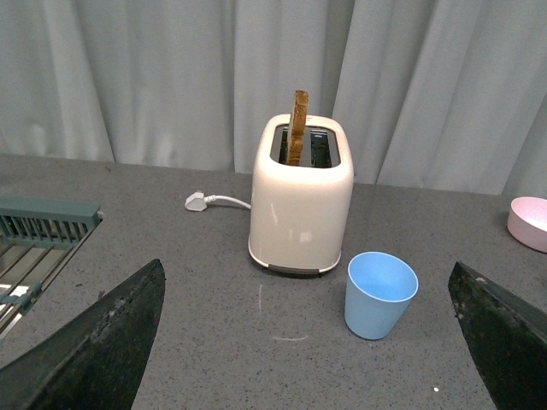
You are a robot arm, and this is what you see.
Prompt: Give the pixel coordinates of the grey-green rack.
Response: [43, 225]

